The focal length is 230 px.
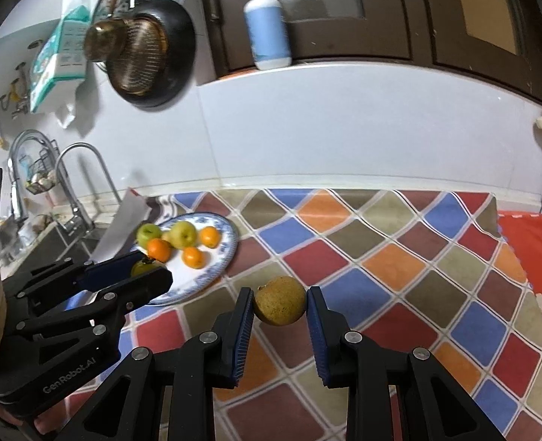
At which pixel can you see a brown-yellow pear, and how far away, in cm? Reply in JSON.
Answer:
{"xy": [280, 300], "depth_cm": 10.5}

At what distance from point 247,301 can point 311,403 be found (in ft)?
0.47

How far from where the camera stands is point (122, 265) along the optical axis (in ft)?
0.47

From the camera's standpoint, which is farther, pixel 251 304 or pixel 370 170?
pixel 370 170

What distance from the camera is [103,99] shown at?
1.275ft

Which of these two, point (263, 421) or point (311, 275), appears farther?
point (311, 275)

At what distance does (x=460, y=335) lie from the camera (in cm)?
16.5

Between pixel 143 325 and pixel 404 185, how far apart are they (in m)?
0.45

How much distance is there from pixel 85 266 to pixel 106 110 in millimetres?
489

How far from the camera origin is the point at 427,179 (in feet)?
1.08

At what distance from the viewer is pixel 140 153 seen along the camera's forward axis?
1.505 ft

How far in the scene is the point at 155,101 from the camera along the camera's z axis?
357mm

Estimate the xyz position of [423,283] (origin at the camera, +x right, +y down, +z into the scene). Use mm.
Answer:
(189, 77, 236)

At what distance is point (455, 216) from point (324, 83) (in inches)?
11.80

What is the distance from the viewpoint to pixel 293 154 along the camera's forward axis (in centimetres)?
37.8

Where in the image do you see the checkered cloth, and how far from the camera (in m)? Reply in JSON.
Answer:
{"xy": [389, 254], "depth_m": 0.287}

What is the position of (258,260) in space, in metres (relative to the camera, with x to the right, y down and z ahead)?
(-0.018, 0.056, 0.326)

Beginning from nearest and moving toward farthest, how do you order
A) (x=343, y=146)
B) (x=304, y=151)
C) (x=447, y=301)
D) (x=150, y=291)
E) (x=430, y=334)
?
(x=150, y=291), (x=430, y=334), (x=447, y=301), (x=343, y=146), (x=304, y=151)

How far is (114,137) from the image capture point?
44.9 centimetres
